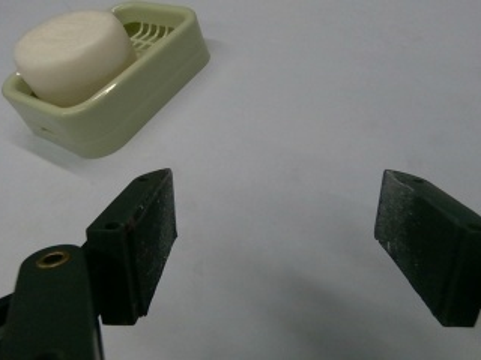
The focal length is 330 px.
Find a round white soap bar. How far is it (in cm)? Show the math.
Pixel: (75, 51)
Opposite edges: (26, 80), (125, 31)
Size in pixels = sqrt((125 - 26)^2 + (80 - 31)^2) = 110 px
Physical size: about 6.1 cm
Distance = focal length * physical size / size in pixels = 330 * 6.1 / 110 = 18.3 cm
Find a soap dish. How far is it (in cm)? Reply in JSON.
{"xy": [93, 126], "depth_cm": 18.1}
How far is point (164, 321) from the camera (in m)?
0.132
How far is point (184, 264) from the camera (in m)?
0.146
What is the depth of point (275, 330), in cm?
12.5
